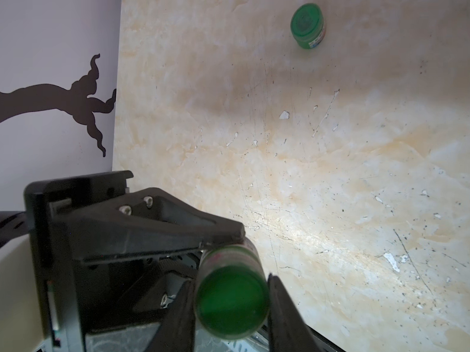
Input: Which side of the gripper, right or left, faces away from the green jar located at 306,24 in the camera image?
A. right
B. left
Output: B.
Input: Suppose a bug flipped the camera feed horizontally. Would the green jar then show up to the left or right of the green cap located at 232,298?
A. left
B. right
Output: A.
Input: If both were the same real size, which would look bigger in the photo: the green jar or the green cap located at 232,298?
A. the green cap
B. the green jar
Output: A.
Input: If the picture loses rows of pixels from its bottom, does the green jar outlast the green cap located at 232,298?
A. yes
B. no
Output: A.
